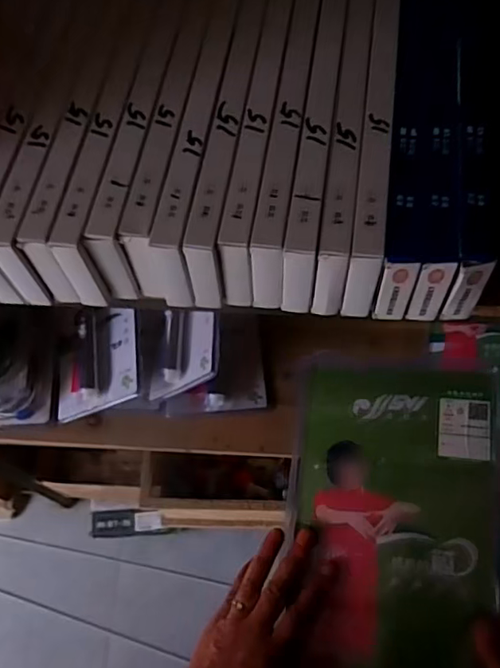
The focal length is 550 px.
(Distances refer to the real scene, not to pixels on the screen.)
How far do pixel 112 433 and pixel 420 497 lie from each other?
574 millimetres

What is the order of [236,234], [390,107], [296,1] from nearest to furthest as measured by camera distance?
[236,234] → [390,107] → [296,1]

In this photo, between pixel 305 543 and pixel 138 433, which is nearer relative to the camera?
pixel 305 543

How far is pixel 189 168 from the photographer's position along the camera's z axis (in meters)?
0.38

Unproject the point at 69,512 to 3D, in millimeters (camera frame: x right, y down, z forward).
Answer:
(-452, 447, 1348)

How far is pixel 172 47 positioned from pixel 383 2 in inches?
6.81

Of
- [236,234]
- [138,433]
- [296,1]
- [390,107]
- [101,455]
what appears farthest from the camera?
[101,455]

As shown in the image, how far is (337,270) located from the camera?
35.0 cm

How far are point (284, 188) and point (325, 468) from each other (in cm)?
23.6

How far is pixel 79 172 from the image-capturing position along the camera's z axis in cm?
37.4

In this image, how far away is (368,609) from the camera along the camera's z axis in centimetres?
41.2

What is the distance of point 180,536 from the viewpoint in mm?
1328

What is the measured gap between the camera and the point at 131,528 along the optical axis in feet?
4.28

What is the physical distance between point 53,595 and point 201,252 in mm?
1292

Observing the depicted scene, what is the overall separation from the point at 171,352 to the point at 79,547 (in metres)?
0.76

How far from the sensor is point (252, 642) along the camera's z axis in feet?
1.33

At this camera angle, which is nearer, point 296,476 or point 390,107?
point 390,107

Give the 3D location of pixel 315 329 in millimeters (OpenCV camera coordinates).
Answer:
(109, -6, 906)

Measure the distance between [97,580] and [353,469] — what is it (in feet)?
3.57

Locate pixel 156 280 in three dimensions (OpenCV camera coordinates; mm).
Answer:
(-65, -37, 387)

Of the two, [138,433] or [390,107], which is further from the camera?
[138,433]

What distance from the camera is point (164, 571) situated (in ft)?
4.32

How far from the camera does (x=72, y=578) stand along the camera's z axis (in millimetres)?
1326
